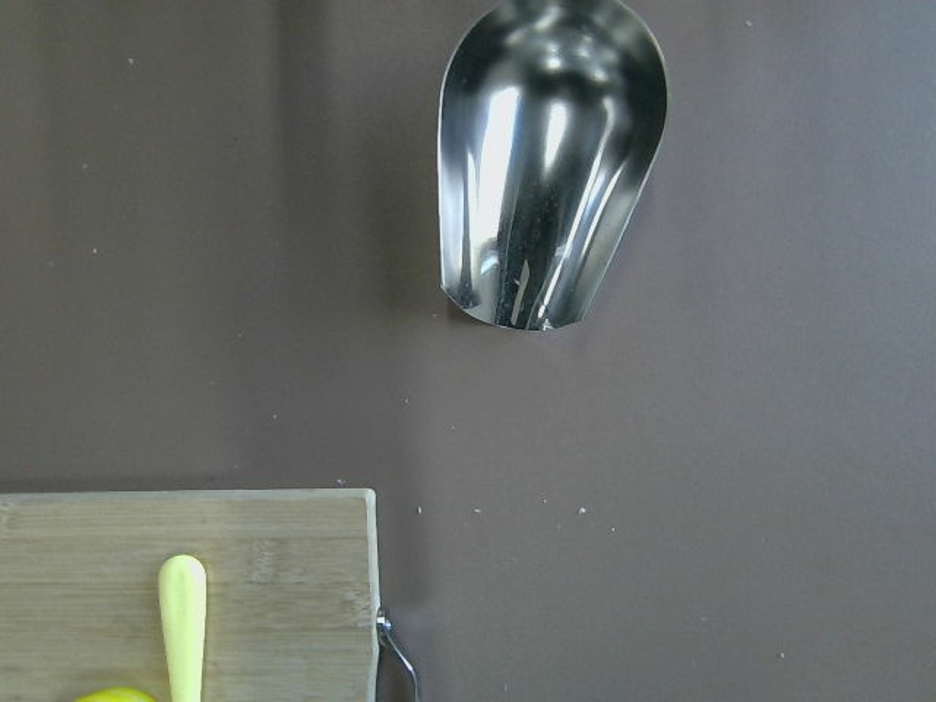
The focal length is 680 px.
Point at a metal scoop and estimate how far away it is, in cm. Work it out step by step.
Pixel: (553, 108)
Edges: (439, 165), (651, 165)
Apparent span = 651 - 439 = 212 px
True span ≈ 9.3 cm
Distance from the camera = focal length * true span / apparent span = 680 * 9.3 / 212 = 29.8 cm
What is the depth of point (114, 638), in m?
0.333
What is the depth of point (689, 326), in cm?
32.9
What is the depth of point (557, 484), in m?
0.336
